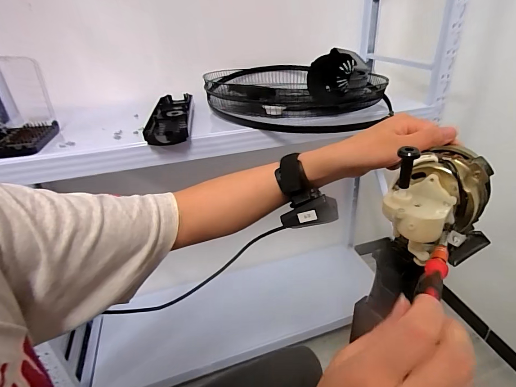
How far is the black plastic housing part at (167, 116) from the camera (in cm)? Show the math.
Edges: (167, 94), (167, 146)
Real span: about 13.0 cm
Span in the image = 146 - 94 = 52 px
Focal length: about 310 px
Distance = focal length * real span / span in the image = 310 * 13.0 / 52 = 77.5 cm
